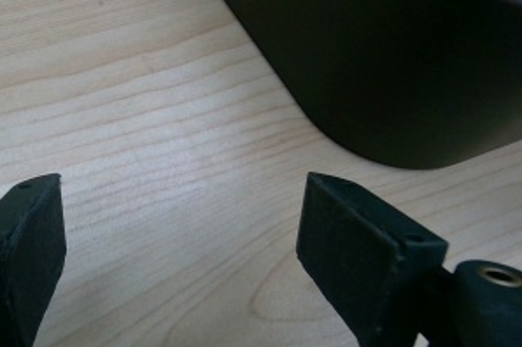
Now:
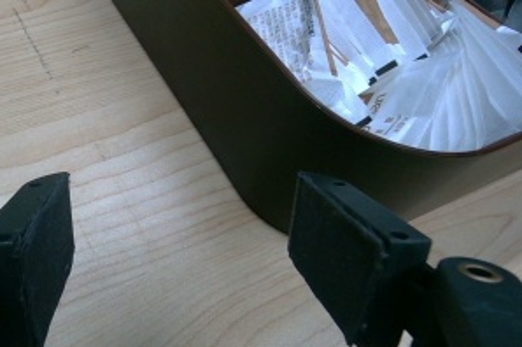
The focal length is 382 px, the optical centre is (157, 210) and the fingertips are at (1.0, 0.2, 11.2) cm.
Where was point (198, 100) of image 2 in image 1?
[256, 14]
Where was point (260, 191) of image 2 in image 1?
[327, 109]
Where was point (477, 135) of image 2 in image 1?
out of view
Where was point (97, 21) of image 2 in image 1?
out of view
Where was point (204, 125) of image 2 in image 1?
[262, 39]
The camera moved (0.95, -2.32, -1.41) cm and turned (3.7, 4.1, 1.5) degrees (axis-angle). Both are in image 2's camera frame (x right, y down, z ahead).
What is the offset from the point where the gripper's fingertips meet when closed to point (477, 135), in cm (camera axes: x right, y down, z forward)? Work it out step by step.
Same point in image 1: out of view, so can't triangulate
Depth ~ 12.9 cm
Right of the camera = (x - centre x) * depth / focal length = (477 - 157) * 12.9 / 382 = 10.8 cm
Down from the camera = (y - centre y) * depth / focal length = (135 - 210) * 12.9 / 382 = -2.5 cm
Offset = (right, down, depth) - fingertips = (10.8, -2.5, 12.9) - (1.0, 0.2, 11.2) = (9.8, -2.7, 1.7) cm
Between the fingers? no
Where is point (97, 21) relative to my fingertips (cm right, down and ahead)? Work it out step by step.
Same point in image 1: out of view, so can't triangulate
Depth ~ 22.1 cm
Right of the camera = (x - centre x) * depth / focal length = (97 - 157) * 22.1 / 382 = -3.5 cm
Down from the camera = (y - centre y) * depth / focal length = (21 - 210) * 22.1 / 382 = -10.9 cm
Offset = (right, down, depth) - fingertips = (-3.5, -10.9, 22.1) - (1.0, 0.2, 11.2) = (-4.5, -11.1, 10.9) cm
Between the fingers? no
